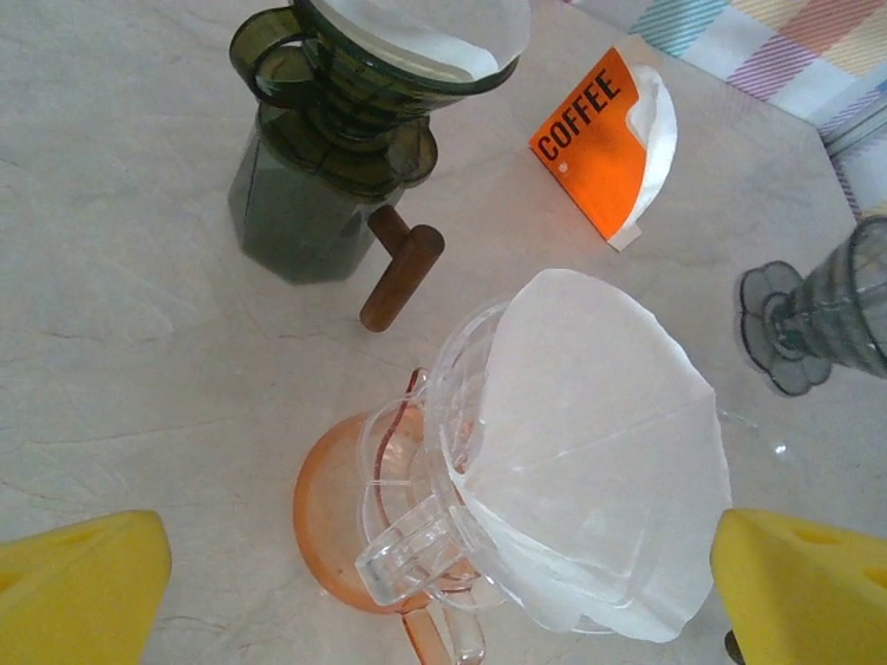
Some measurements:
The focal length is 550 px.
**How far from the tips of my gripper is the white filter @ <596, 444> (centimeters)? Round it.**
11 cm.

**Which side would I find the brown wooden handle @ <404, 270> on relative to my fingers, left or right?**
Left, as far as I can tell.

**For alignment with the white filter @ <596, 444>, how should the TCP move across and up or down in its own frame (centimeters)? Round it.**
To center the white filter @ <596, 444> on the tool axis, the gripper moves 6 cm to the right and 5 cm down.

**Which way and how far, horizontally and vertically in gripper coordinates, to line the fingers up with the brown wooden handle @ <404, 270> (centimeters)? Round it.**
Move the gripper 2 cm to the left and 2 cm down.

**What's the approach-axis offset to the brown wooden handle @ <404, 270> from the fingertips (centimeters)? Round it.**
Close to 20 cm.

